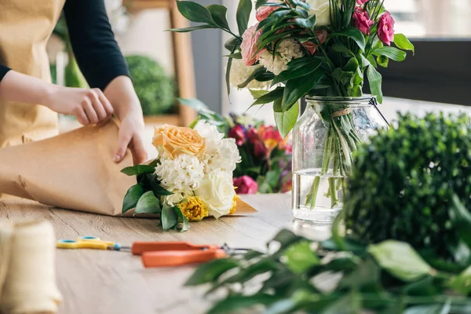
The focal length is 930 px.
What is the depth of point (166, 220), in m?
1.59
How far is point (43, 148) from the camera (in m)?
1.78
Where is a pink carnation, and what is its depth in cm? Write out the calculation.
Position in the image: (250, 45)
Edge pixels: (248, 65), (252, 26)
Apparent size = sqrt((252 - 248)^2 + (65 - 26)^2) = 39 px
Actual size ≈ 6.5 cm
Depth = focal length * actual size / apparent size = 930 * 6.5 / 39 = 155.0 cm
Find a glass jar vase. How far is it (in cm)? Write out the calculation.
Position in the image: (328, 152)
Edge pixels: (303, 218), (348, 97)
Apparent size = sqrt((348 - 303)^2 + (218 - 97)^2) = 129 px
Actual size ≈ 22.1 cm
Depth = focal length * actual size / apparent size = 930 * 22.1 / 129 = 159.3 cm
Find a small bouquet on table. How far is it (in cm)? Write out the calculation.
Position in the image: (186, 177)
Edge pixels: (123, 213), (235, 140)
Apparent size = sqrt((235 - 123)^2 + (213 - 140)^2) = 134 px
Actual size ≈ 23.5 cm
Depth = focal length * actual size / apparent size = 930 * 23.5 / 134 = 163.1 cm
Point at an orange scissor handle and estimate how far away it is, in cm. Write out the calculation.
Position in the image: (166, 246)
Edge pixels: (131, 247), (217, 246)
Apparent size = sqrt((217 - 131)^2 + (247 - 246)^2) = 86 px
Actual size ≈ 13.2 cm
Depth = focal length * actual size / apparent size = 930 * 13.2 / 86 = 142.7 cm
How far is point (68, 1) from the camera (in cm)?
207.5
